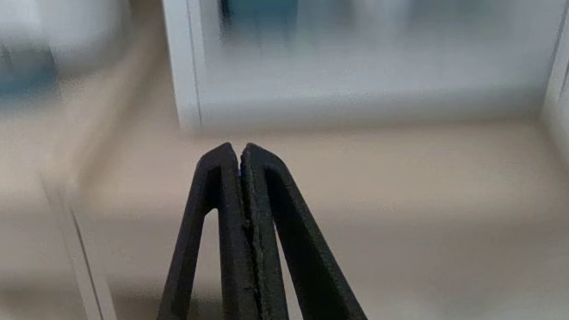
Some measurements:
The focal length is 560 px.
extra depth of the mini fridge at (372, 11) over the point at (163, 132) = 14.5 centimeters.
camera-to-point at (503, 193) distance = 48.9 centimeters.
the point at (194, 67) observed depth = 53.8 centimeters.
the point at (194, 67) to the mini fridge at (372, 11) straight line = 28.5 centimeters.
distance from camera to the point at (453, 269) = 50.3 centimeters.
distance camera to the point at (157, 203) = 47.4 centimeters.
